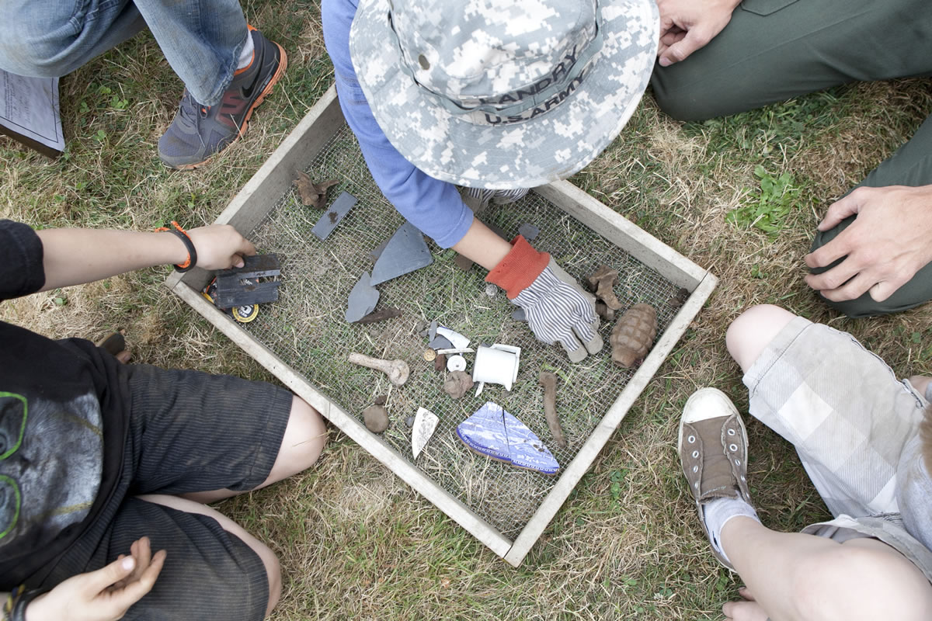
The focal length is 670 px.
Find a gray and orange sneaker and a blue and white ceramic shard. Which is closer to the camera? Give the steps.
Gray and orange sneaker: pixel (227, 113), depth: about 104.8 cm
Blue and white ceramic shard: pixel (505, 439), depth: about 91.9 cm
Depths: 91.9 < 104.8
Closer: blue and white ceramic shard
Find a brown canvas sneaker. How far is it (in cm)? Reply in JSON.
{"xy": [713, 452], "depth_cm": 89.3}
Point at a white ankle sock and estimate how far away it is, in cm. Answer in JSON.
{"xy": [722, 517], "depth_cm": 86.2}
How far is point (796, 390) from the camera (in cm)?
81.2
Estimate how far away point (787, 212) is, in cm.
96.9
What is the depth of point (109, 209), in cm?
108.4
